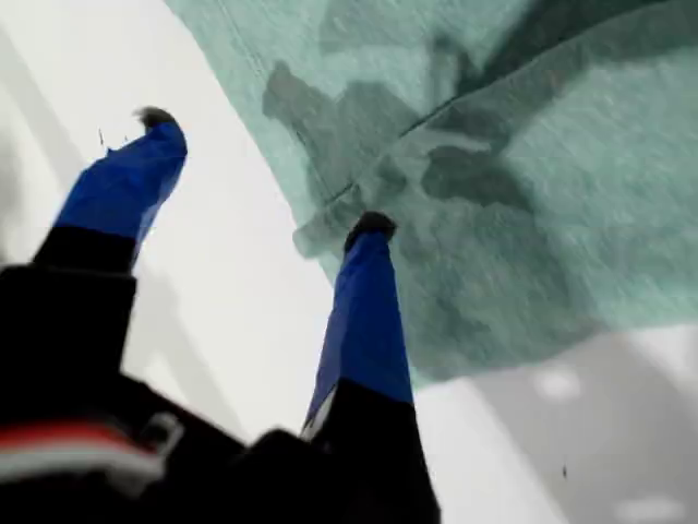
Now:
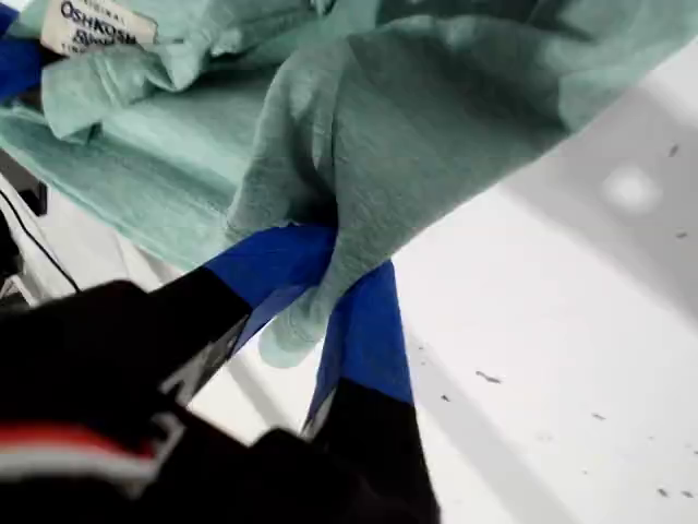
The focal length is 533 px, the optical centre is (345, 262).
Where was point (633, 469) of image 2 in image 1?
out of view
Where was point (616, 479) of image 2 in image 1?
out of view
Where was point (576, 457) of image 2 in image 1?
out of view
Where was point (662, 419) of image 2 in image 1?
out of view
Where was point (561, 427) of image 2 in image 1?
out of view
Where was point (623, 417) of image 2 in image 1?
out of view
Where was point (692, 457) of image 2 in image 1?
out of view
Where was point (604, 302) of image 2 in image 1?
out of view
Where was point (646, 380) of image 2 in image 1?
out of view
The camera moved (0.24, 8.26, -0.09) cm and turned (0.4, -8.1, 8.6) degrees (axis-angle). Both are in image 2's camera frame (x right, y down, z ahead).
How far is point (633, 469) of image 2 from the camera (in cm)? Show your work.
Same point in image 1: out of view, so can't triangulate
Depth by eye ≈ 21.3 cm
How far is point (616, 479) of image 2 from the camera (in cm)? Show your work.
Same point in image 1: out of view, so can't triangulate
Depth by eye ≈ 21.9 cm
